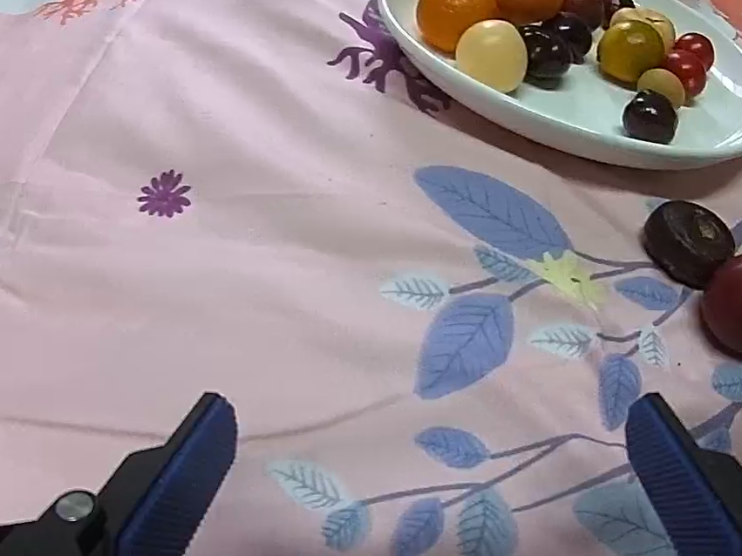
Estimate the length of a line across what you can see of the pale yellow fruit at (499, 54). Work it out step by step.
Actual span ≈ 3.7 cm
Edge pixels: (462, 36), (526, 68)
Span in the image = √((526 − 462)² + (68 − 36)²) = 72 px
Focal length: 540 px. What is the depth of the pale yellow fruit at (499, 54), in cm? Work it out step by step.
Distance from the camera = focal length × actual span ÷ span in the image = 540 × 3.7 ÷ 72 = 27.8 cm
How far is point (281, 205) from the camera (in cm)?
21.6
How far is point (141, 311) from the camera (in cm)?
17.4
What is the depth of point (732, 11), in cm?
44.2
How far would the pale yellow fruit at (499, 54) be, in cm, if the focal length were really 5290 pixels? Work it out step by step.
Distance from the camera = focal length × actual span ÷ span in the image = 5290 × 3.7 ÷ 72 = 271.8 cm
